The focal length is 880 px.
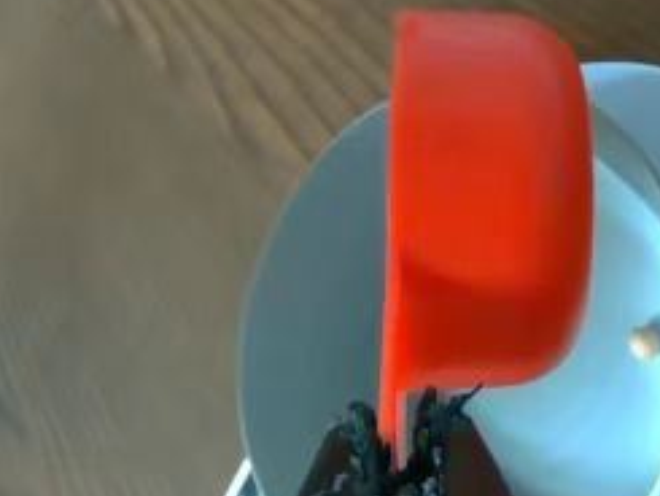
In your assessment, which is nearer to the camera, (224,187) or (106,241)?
(224,187)

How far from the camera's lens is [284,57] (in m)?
0.378

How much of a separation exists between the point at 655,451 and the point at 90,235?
31.9 cm

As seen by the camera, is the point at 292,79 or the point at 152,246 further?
the point at 152,246

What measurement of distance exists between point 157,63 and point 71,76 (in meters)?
0.080

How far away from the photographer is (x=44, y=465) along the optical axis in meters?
0.423

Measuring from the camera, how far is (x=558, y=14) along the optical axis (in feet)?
0.946

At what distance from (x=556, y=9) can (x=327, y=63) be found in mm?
105

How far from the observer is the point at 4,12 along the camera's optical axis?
579 millimetres

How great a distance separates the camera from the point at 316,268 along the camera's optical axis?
0.239m

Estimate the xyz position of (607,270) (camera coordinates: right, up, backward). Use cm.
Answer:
(6.9, -0.5, -21.4)

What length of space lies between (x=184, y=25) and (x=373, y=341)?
9.73 inches

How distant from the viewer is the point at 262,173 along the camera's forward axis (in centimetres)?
37.0

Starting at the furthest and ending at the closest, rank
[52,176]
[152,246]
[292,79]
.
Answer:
[52,176], [152,246], [292,79]

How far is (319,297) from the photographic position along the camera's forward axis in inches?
9.49

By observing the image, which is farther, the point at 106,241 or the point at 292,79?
the point at 106,241

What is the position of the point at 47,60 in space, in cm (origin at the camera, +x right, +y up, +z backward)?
(-16.7, 11.2, -52.1)

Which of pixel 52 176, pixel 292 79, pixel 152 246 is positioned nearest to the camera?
pixel 292 79

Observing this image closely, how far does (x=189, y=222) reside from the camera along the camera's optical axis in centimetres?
39.4

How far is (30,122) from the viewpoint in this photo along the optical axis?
515 mm

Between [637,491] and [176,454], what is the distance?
217 millimetres

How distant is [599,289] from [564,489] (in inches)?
1.89

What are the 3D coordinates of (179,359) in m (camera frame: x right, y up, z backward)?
(-0.063, -0.046, -0.377)
